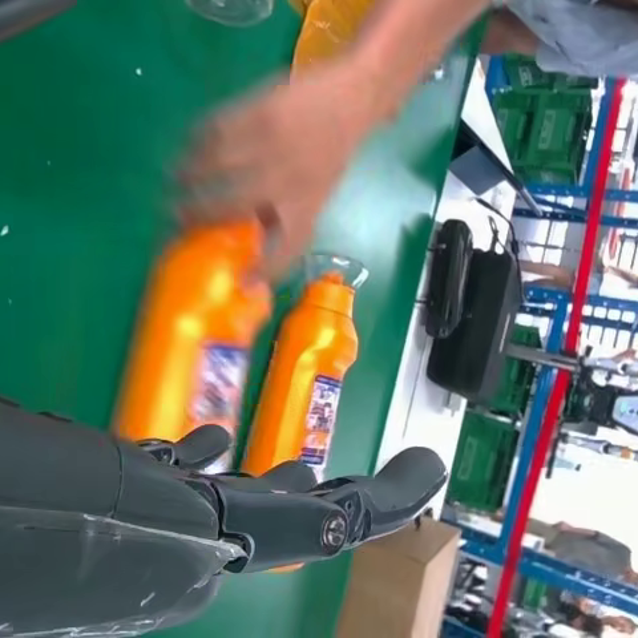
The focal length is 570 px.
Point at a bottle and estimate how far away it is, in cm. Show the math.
Pixel: (318, 339)
Opposite edges: (271, 358), (341, 378)
Span in the image = sqrt((341 - 271)**2 + (378 - 358)**2) = 73 px
Physical span ~ 6.8 cm
Distance = focal length * physical span / span in the image = 570 * 6.8 / 73 = 53.1 cm
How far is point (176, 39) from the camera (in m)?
0.372
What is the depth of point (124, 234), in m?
0.371
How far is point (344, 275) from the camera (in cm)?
55.2
